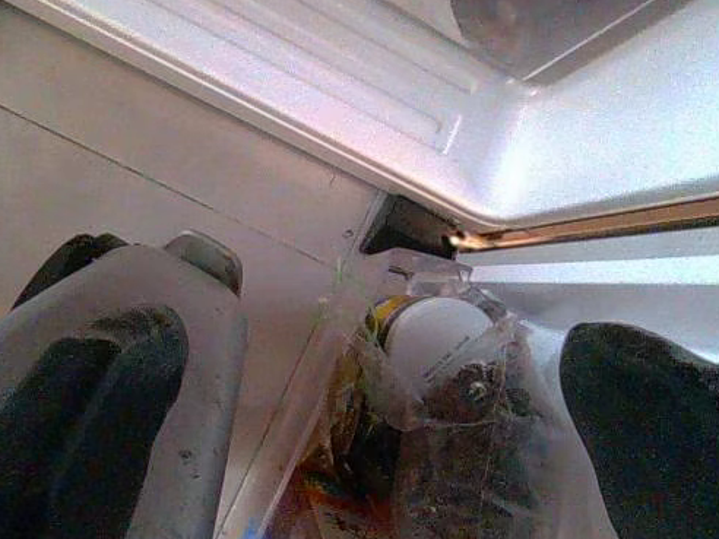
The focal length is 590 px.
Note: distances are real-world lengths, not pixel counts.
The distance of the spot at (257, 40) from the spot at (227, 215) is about 15.7cm.
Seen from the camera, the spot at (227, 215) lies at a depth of 45.5cm.
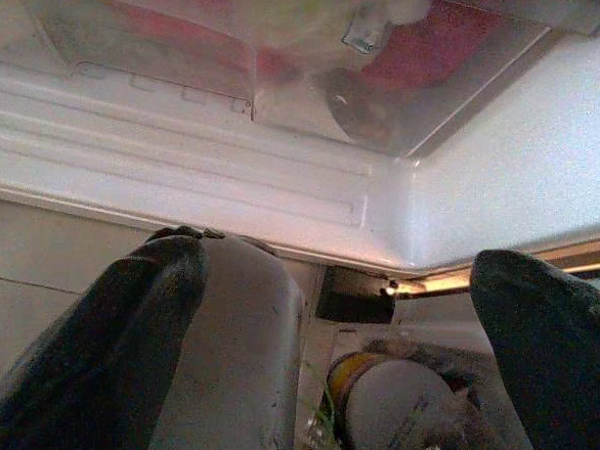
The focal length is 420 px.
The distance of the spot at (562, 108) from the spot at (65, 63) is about 29.6cm.
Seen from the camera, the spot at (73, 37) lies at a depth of 25.3cm.
